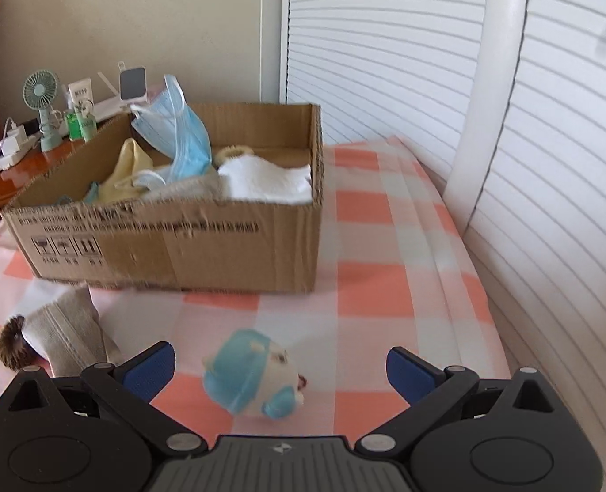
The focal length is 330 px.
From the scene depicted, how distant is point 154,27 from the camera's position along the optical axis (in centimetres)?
71.6

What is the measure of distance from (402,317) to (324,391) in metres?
0.080

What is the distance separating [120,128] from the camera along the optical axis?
0.356 meters

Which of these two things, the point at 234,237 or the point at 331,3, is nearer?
the point at 234,237

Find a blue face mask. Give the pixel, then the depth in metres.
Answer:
(181, 140), 0.312 metres

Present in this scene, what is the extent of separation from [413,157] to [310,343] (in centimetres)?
34.4

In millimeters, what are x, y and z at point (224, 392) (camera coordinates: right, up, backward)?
(-37, -70, -144)

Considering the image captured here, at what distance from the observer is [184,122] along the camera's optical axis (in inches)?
11.63

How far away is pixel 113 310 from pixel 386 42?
21.02 inches

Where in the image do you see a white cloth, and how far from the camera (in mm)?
(269, 180), 300 mm

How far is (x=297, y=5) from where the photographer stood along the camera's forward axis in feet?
2.337

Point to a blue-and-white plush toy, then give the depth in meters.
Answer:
(253, 379), 0.143 meters

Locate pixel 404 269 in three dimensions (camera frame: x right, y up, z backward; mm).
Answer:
(82, -18, -259)

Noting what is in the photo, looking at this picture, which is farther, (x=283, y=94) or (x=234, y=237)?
(x=283, y=94)

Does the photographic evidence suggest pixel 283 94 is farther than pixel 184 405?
Yes

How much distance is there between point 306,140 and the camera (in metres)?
0.406

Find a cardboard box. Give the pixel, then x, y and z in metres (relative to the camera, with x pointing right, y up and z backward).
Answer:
(205, 242), at (-0.061, 0.003, -0.199)

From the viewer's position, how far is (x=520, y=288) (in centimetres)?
28.6

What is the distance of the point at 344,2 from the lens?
1.697ft

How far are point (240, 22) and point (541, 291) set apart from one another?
982mm

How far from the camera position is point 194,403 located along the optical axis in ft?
0.551

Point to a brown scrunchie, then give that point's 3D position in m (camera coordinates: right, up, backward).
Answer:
[13,343], at (-0.217, -0.069, -0.167)
